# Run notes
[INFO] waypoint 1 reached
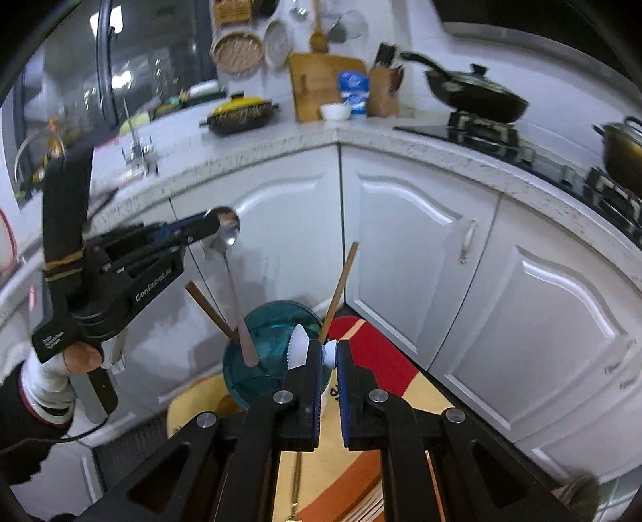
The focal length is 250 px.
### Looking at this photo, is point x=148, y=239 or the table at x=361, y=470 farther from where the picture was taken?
My answer is the table at x=361, y=470.

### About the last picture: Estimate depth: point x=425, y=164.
Roughly 17 inches from the viewpoint.

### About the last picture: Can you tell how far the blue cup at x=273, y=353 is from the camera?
The depth is 11 inches.

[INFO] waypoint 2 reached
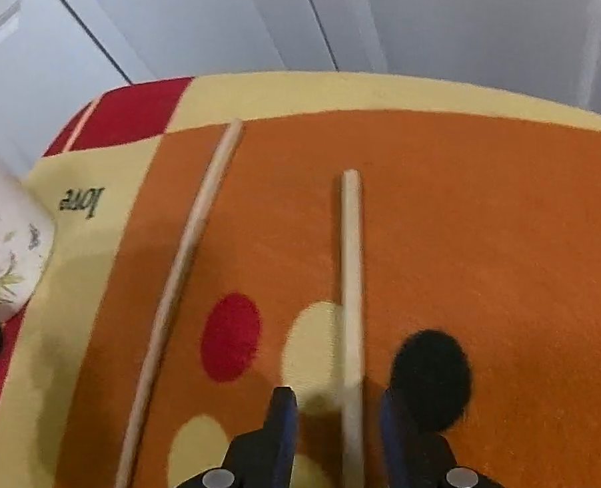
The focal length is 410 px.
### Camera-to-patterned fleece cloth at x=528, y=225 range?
About 5 inches.

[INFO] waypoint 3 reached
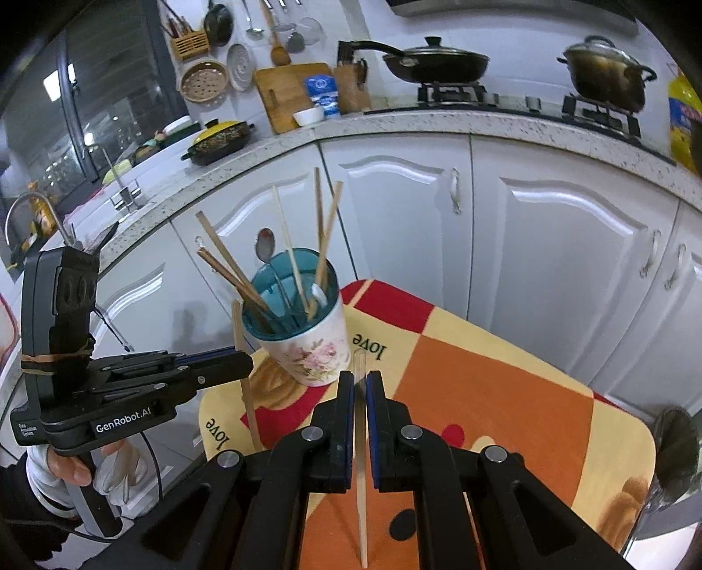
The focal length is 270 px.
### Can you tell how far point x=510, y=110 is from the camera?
14 inches from the camera.

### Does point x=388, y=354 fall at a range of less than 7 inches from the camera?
No

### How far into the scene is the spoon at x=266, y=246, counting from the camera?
Somewhere near 12 inches.

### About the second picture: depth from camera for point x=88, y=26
25 inches or so.

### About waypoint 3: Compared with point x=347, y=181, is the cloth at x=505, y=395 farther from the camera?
No

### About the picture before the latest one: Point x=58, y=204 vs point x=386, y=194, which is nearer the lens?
Point x=386, y=194 is closer to the camera.

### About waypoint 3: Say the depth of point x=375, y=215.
It's roughly 30 inches from the lens.

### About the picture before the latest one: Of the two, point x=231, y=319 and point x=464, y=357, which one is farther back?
Point x=231, y=319, it's more distant.

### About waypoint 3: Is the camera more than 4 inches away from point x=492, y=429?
Yes

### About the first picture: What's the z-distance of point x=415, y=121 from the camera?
I'd say 29 inches.

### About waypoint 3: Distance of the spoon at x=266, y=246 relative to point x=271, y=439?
Best guess: 10 inches.

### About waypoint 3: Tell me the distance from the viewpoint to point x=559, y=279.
I'd say 18 inches.

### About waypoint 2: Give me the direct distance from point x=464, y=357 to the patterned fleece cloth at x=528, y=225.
Roughly 2 inches in a straight line.

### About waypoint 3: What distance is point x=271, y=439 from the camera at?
I'd say 12 inches.

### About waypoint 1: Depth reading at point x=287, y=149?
20 inches from the camera.

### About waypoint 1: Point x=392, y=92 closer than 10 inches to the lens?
No

